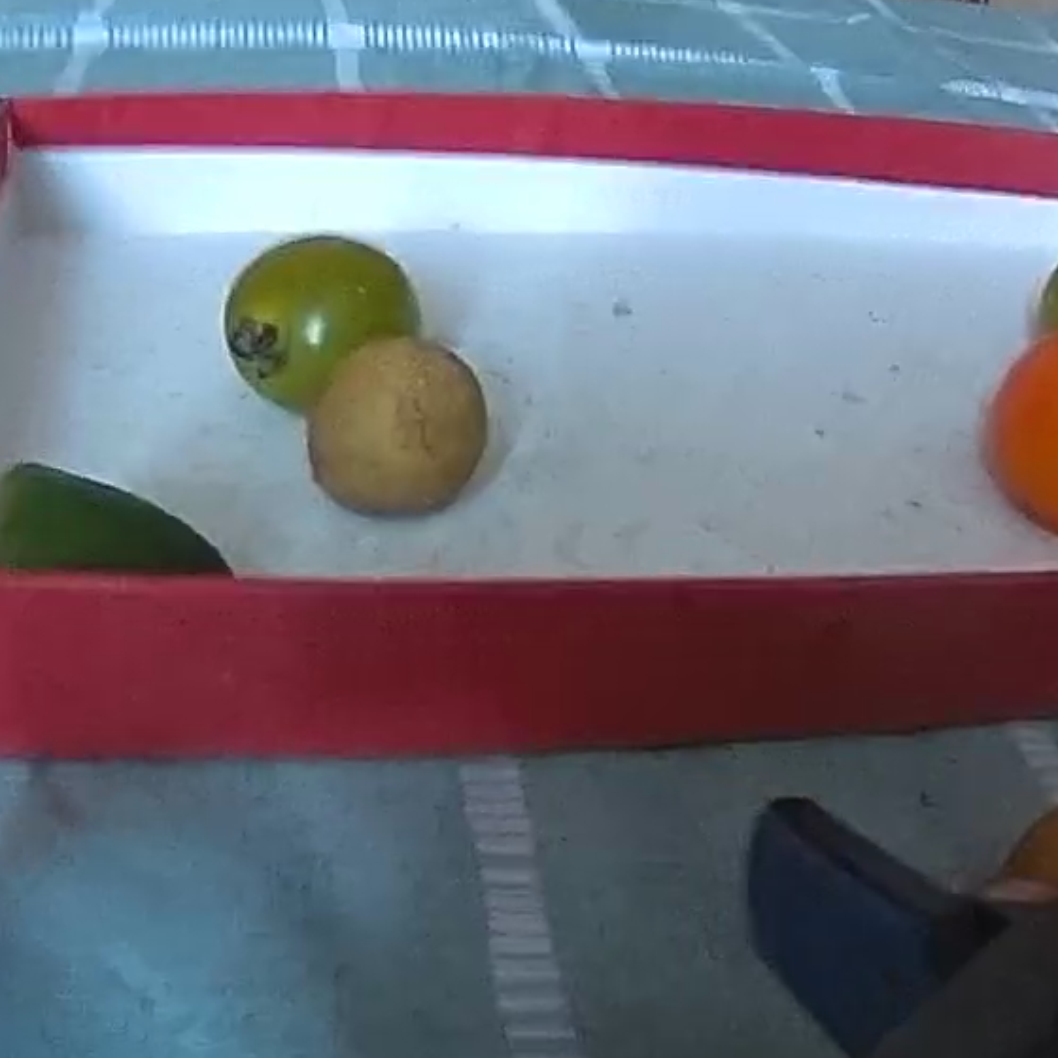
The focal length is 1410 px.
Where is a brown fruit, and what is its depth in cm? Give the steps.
Pixel: (401, 424)
Edges: (308, 426), (486, 426)
Apparent span = 486 − 308 = 178 px
Physical span ≈ 2.9 cm
Distance = focal length × physical span ÷ apparent span = 1410 × 2.9 ÷ 178 = 23.0 cm
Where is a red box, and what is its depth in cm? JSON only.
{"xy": [758, 227], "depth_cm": 34.4}
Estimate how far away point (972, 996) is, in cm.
8.0
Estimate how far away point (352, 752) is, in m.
0.188
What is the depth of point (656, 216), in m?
0.341
